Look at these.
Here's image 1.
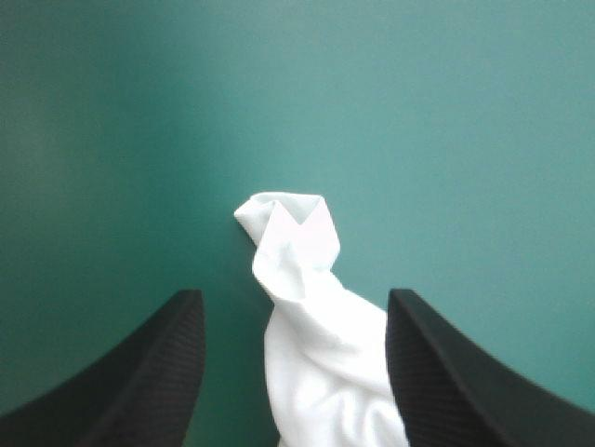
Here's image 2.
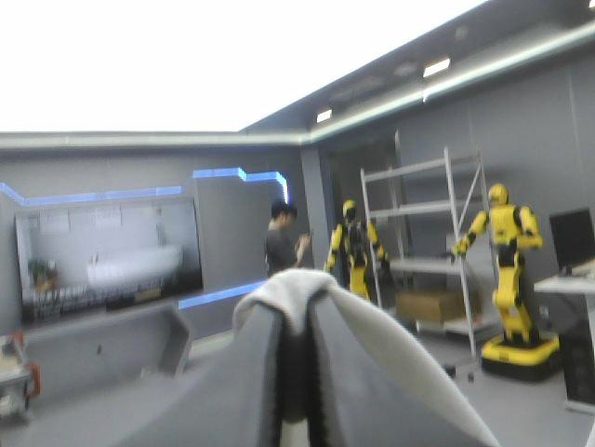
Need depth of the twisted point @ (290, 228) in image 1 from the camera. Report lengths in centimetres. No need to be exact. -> 20 cm
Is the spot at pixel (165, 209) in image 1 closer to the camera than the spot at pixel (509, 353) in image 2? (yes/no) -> Yes
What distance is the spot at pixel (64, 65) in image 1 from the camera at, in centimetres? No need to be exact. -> 23 cm
